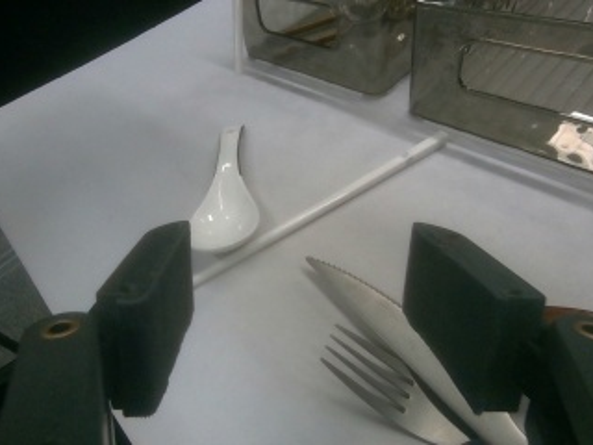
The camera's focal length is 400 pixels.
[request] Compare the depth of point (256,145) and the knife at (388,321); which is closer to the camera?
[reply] Going with the knife at (388,321).
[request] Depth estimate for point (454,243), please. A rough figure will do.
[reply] It's about 0.09 metres away.
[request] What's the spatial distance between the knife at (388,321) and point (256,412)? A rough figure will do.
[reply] Straight line: 0.07 metres.
